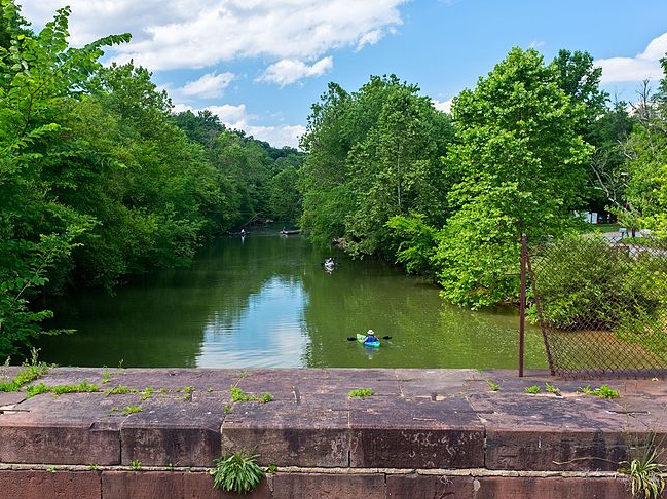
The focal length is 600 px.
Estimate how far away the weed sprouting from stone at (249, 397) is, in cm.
466.4
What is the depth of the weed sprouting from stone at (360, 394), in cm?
471.1
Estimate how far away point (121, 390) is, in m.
4.910
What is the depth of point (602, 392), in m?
4.607
